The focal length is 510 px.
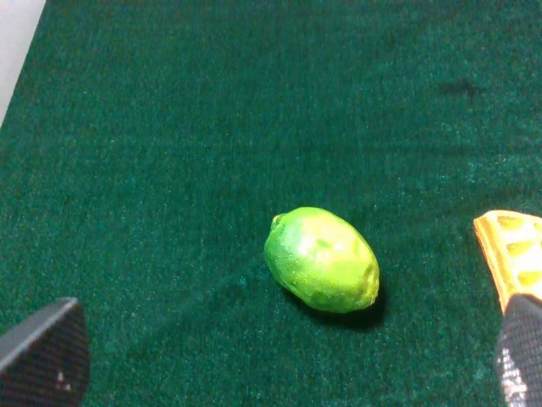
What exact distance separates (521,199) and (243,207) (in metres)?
0.226

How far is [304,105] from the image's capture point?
18.80 inches

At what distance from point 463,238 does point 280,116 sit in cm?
19.1

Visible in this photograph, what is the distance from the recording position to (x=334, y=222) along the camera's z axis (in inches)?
13.65

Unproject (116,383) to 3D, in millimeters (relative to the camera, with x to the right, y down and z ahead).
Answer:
(-107, 119, 349)

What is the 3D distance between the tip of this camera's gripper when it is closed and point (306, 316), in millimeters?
253

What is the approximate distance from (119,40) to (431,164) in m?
0.330

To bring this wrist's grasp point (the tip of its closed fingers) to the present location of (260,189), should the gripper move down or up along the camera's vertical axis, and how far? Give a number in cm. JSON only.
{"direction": "up", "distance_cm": 4.4}

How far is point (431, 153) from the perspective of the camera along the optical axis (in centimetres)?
44.7

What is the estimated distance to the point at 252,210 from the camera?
418mm

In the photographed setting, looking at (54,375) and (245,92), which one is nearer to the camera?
(54,375)

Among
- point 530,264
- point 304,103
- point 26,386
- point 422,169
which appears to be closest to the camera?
point 26,386

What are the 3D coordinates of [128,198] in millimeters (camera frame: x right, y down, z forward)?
(-122, -6, 425)

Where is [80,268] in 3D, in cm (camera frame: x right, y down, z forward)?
(-14.8, 4.7, 39.3)

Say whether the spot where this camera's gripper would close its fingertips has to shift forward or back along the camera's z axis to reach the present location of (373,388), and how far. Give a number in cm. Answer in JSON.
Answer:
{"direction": "forward", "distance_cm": 22.2}

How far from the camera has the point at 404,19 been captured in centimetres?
53.8

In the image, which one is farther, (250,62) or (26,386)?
(250,62)

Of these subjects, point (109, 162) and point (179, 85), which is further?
point (179, 85)

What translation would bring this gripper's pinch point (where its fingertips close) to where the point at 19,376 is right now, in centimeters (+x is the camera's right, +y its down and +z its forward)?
(-5.0, 0.1, -2.9)

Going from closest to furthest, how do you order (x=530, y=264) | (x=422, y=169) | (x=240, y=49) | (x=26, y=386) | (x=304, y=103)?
1. (x=26, y=386)
2. (x=530, y=264)
3. (x=422, y=169)
4. (x=304, y=103)
5. (x=240, y=49)

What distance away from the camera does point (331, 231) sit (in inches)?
13.43

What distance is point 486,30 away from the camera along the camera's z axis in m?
0.528

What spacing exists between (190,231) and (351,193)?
13.5cm

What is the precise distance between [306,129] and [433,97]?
0.409ft

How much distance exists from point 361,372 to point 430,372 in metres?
0.047

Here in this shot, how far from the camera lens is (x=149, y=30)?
531 millimetres

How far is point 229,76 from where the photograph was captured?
497 millimetres
